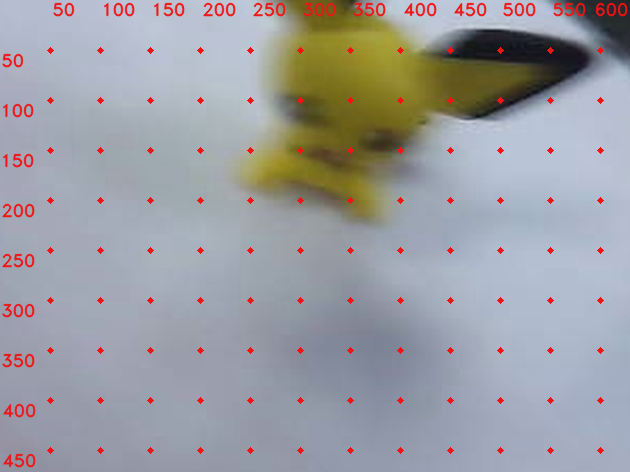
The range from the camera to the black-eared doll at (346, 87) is 7.2 in.
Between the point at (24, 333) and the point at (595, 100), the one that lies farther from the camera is the point at (595, 100).
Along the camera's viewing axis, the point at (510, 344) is 8.5 in out.
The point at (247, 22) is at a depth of 9.5 in.
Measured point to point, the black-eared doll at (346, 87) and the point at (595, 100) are 3.9 in apart.
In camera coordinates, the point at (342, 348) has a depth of 8.2 in.
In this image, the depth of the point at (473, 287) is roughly 8.7 in.
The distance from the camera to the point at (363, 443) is 7.9 in.
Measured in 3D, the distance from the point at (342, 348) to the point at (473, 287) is 1.4 in.
